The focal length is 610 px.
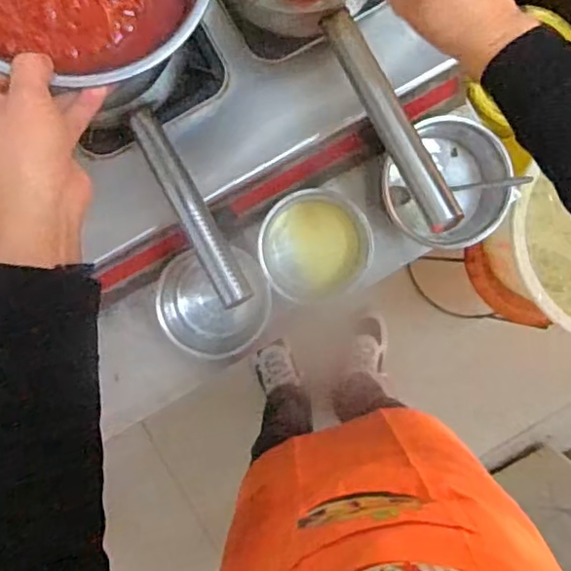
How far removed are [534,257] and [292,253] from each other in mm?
515

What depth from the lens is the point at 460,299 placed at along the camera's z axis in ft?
5.13

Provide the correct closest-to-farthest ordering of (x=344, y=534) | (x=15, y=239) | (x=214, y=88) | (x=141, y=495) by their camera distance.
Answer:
(x=15, y=239), (x=344, y=534), (x=214, y=88), (x=141, y=495)

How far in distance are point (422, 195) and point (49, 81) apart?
0.989 feet

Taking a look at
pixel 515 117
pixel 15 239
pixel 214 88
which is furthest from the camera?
pixel 214 88

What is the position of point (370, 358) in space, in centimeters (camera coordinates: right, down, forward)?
(18.9, 15.8, 135.5)

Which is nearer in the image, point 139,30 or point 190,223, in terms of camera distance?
point 139,30

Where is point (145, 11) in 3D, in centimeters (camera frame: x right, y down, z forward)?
(-10.4, -20.4, 44.7)

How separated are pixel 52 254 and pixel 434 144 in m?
0.53

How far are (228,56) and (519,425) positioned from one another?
131.6cm

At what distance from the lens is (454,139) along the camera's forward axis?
0.78 m

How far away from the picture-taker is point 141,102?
584mm

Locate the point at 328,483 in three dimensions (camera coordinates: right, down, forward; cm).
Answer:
(5.4, 24.3, 77.1)

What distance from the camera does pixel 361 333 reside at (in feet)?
4.44

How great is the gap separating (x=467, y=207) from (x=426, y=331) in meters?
0.85

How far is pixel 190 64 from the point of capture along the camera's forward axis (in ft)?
2.11

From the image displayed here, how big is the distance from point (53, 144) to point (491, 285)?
943 mm

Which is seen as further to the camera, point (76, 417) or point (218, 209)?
point (218, 209)

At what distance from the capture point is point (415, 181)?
0.52 m

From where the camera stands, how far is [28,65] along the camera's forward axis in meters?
0.38

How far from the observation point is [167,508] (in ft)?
5.10

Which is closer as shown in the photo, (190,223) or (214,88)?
(190,223)

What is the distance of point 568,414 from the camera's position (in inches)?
62.27
